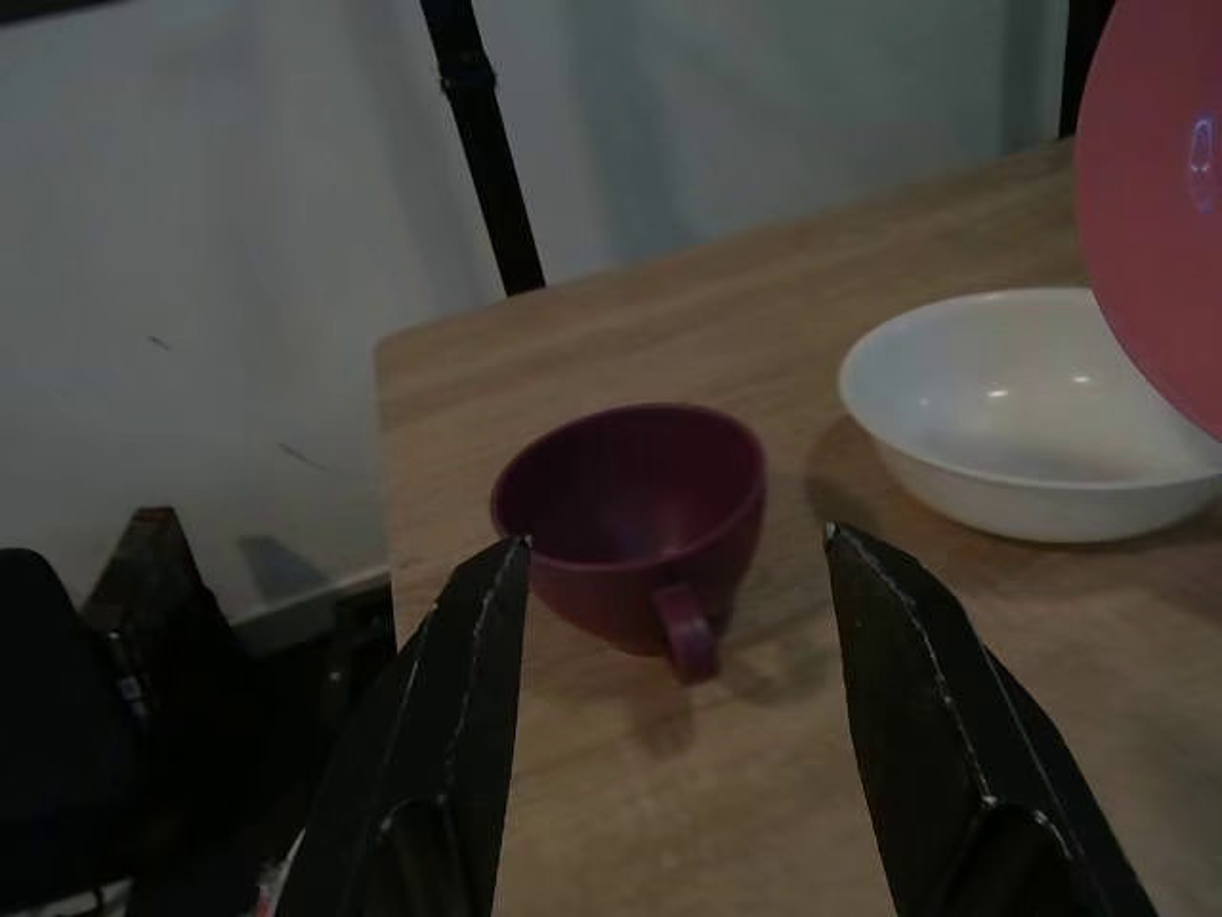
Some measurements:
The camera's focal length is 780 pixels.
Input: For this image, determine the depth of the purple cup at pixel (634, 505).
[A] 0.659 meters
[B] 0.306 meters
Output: B
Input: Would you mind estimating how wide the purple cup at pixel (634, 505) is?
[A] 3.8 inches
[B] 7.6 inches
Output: A
